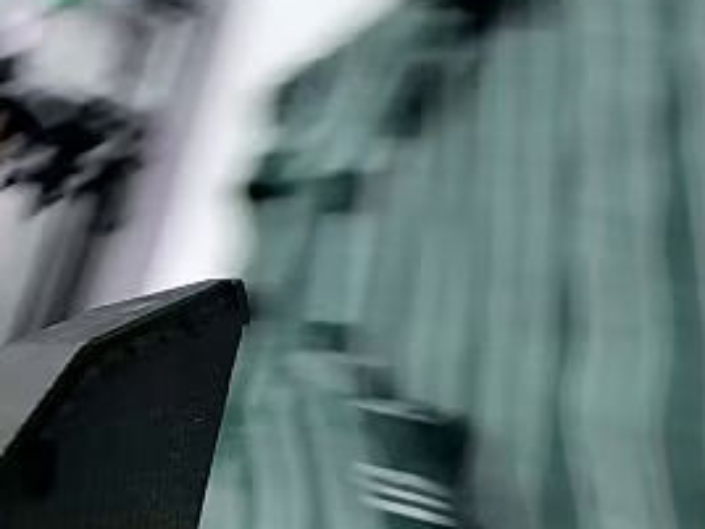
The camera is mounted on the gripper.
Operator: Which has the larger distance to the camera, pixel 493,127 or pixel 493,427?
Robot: Pixel 493,127 sits farther back.
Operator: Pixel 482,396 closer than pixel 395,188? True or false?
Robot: True
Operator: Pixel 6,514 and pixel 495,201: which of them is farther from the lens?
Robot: Pixel 495,201 sits farther back.
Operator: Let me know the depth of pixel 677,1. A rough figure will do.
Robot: I'd say 0.24 m.
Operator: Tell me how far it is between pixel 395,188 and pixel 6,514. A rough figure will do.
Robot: I get 0.31 m.
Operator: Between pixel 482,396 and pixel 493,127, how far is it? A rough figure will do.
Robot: About 0.11 m.
